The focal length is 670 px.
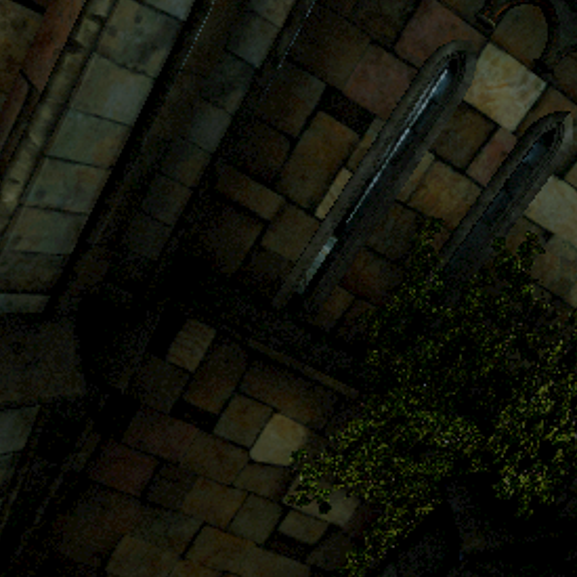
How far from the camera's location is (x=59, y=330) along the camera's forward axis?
4431 millimetres

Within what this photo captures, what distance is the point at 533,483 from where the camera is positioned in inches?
208

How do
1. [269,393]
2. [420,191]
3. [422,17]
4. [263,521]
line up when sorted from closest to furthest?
1. [422,17]
2. [420,191]
3. [269,393]
4. [263,521]

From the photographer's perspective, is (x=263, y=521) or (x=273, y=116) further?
(x=263, y=521)

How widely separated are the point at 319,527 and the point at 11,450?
3.09 metres

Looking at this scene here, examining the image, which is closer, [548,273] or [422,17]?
[422,17]

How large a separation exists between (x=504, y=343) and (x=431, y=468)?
1458 mm

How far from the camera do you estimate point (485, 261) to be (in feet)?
18.0

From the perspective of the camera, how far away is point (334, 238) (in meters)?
8.99

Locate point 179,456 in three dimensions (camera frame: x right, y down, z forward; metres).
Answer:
(-0.94, 1.51, 6.08)

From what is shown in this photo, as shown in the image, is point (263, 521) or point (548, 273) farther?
point (263, 521)

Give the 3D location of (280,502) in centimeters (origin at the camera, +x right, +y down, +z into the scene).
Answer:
(-5, 203, 631)

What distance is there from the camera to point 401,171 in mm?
5188

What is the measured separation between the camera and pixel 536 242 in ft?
17.1

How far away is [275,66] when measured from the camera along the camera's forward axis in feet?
14.7

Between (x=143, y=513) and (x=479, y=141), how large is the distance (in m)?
4.40

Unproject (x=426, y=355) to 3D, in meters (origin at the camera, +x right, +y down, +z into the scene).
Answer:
(1.19, 0.58, 5.59)

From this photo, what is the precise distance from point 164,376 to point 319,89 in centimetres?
269

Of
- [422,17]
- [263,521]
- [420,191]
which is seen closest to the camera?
[422,17]

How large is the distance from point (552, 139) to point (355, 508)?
150 inches

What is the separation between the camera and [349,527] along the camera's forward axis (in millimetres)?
6459

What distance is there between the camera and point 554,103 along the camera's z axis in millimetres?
5000

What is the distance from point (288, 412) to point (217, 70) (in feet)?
9.77
